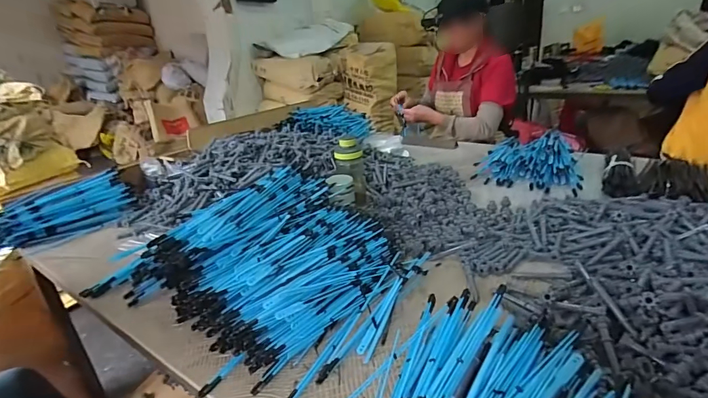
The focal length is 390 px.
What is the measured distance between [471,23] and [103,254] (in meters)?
1.436

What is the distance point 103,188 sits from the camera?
1.058m

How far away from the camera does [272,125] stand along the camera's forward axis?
1.560 metres

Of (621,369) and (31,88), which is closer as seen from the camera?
(621,369)

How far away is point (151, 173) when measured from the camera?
1187 mm

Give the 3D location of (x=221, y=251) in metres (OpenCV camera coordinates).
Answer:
(-0.227, 0.089, 0.674)

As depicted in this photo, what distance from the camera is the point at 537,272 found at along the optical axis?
0.699m

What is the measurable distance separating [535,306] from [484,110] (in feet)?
3.598

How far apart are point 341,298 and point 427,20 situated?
1270mm

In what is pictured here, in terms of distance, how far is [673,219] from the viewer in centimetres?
74.0

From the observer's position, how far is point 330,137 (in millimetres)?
1264

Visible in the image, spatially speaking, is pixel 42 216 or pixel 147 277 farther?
pixel 42 216

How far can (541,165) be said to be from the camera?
1048 mm

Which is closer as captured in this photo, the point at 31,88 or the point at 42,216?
the point at 42,216

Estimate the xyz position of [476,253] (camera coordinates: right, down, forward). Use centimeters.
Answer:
(23.4, 10.5, 75.5)

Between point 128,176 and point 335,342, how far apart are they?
2.909 feet

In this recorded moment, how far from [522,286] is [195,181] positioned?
805 mm

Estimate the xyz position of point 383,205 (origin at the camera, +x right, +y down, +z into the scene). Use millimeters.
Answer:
(72, 17, 956)

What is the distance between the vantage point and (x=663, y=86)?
5.542 feet

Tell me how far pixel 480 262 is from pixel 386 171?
16.24 inches

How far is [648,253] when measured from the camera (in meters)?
0.664

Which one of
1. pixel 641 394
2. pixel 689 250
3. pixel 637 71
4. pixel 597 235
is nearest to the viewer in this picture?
pixel 641 394

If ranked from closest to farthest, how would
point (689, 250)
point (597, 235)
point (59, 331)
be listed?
point (689, 250) → point (597, 235) → point (59, 331)
